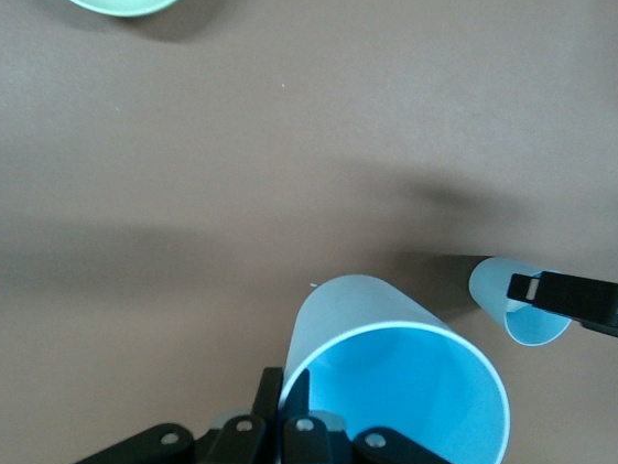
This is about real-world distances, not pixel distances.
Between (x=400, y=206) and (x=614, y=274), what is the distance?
0.290 metres

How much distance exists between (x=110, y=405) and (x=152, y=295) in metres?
0.126

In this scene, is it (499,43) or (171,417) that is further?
(171,417)

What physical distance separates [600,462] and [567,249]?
0.328m

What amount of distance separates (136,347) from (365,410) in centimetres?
29.9

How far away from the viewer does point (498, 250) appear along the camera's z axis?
1.524 feet

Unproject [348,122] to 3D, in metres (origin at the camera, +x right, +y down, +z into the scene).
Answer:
(0.037, -0.102, 0.405)

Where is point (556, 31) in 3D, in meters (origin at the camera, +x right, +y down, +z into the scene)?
(0.243, -0.197, 0.421)

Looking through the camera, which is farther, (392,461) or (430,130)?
(430,130)

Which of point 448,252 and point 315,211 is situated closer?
point 315,211

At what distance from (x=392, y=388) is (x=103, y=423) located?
0.362 m

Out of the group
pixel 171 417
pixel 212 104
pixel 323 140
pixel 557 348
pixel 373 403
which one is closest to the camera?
pixel 373 403

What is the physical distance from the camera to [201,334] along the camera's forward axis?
42.6cm

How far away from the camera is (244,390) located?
0.448 meters

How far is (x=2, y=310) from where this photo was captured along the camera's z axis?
387mm

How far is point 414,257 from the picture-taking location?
0.448 m

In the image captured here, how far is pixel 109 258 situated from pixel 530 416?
52.7cm

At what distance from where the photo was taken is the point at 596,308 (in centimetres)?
26.2

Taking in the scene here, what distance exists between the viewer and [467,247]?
1.499 feet

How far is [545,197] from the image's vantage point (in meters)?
0.460

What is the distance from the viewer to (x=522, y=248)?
46.9 cm

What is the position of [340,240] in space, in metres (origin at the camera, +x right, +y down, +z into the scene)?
(0.032, 0.009, 0.429)

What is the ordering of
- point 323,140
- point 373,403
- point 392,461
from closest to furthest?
point 392,461 → point 373,403 → point 323,140
